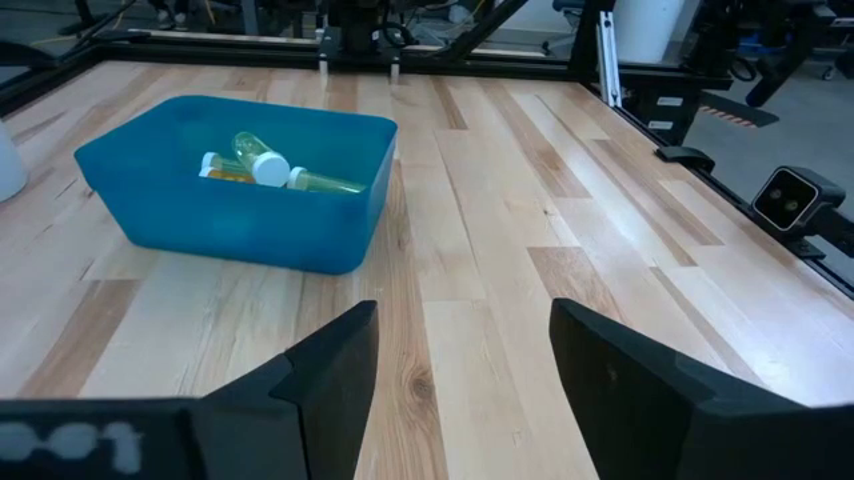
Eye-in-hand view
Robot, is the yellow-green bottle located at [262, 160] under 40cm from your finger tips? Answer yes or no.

Yes.

